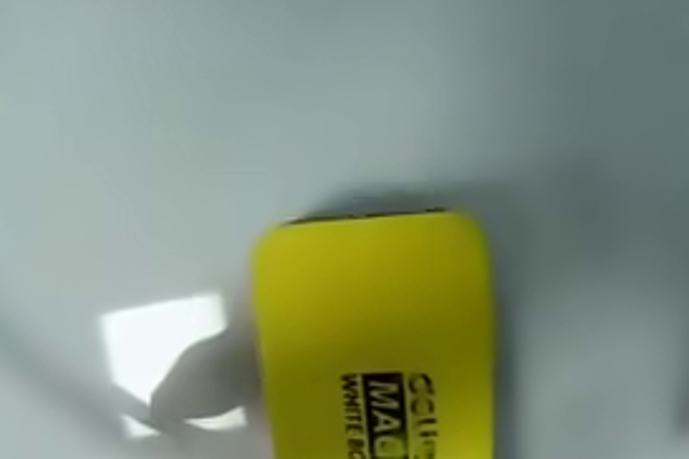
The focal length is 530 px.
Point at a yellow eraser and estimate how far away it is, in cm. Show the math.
Position in the image: (372, 308)
Opposite edges: (274, 437), (493, 421)
Apparent size = sqrt((493 - 274)^2 + (437 - 421)^2) = 220 px
Real size: about 4.7 cm
Distance from the camera = focal length * real size / apparent size = 530 * 4.7 / 220 = 11.3 cm
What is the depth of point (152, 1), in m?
0.128
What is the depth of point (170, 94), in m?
0.131
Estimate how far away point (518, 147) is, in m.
0.129
